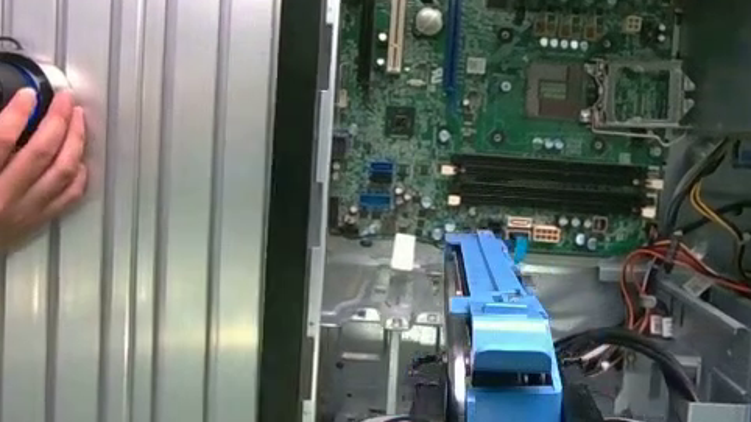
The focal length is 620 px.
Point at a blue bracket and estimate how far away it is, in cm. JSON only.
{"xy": [516, 390], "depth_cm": 13.6}
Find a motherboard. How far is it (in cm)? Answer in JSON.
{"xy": [516, 89], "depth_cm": 45.0}
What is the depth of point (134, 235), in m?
0.463
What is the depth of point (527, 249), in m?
0.462
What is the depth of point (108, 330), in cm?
46.6
